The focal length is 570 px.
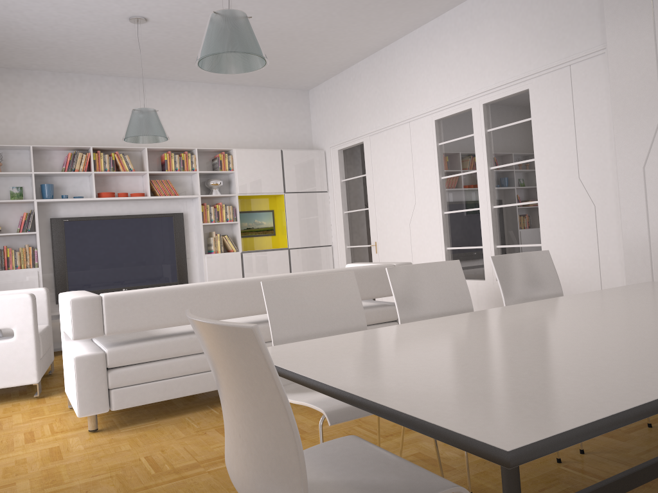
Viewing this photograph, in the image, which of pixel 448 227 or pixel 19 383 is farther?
pixel 448 227

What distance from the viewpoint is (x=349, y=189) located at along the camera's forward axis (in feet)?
28.8

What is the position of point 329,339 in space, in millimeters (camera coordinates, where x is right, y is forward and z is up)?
(1, 2055, -380)

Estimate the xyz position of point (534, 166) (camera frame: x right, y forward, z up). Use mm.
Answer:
(1965, 5435, 649)

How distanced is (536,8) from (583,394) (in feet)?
16.2

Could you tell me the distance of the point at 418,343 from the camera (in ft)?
6.09

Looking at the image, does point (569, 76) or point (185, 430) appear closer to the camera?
point (185, 430)

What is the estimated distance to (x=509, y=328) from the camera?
2015 mm

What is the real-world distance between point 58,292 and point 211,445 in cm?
477

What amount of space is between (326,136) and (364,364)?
24.2 feet

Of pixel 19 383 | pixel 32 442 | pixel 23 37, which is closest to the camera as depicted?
pixel 32 442

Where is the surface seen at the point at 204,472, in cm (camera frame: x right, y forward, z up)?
(-61, 277, -116)

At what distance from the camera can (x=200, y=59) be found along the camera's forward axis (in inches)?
139

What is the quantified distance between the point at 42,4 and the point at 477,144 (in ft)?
14.7

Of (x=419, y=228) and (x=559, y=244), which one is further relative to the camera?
(x=419, y=228)

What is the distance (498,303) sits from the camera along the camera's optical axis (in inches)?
232

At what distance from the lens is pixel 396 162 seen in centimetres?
725

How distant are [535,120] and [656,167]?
53.1 inches

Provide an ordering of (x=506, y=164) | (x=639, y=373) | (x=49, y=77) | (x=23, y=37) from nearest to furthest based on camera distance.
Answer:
(x=639, y=373), (x=506, y=164), (x=23, y=37), (x=49, y=77)

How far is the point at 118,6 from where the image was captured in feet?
18.1

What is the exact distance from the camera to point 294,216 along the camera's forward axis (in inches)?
333

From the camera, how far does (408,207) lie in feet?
23.2

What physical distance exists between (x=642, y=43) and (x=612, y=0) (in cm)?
45
